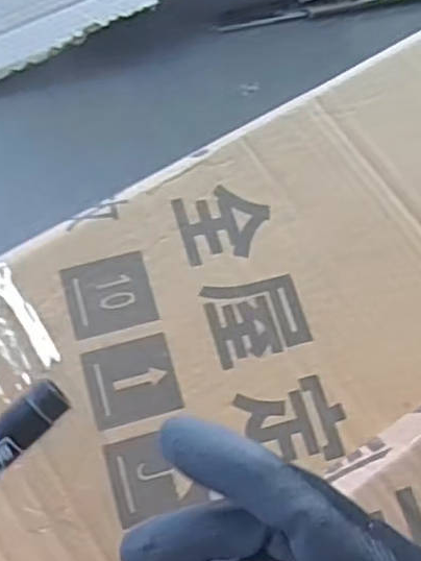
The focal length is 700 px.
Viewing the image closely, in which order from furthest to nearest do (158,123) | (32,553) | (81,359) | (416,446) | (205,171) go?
1. (158,123)
2. (205,171)
3. (81,359)
4. (32,553)
5. (416,446)

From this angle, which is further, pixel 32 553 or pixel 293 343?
pixel 293 343

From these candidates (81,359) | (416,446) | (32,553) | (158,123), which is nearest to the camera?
(416,446)

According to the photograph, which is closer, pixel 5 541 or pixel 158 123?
pixel 5 541

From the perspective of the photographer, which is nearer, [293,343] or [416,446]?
[416,446]

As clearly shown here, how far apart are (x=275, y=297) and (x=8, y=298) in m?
0.14

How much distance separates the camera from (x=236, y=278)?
14.74 inches

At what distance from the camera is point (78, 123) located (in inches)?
19.46

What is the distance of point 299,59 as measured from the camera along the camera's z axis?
521 millimetres

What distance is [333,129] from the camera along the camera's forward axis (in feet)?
1.37

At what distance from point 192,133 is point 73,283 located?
170 millimetres

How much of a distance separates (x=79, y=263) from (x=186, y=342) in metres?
0.07

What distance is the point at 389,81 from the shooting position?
0.43m

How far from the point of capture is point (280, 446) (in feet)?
1.11

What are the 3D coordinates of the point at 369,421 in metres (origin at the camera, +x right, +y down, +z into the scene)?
(0.078, 0.070, 0.342)

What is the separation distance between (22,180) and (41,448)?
209mm

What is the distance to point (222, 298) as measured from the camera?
0.37 metres

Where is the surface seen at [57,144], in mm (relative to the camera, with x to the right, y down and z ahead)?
(-103, -90, 486)

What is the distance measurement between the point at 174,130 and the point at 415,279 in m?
0.20

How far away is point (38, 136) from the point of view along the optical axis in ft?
1.60

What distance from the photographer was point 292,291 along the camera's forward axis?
0.37 meters

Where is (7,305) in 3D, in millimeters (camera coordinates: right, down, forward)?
(-104, 13, 358)

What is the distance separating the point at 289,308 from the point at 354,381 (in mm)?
51
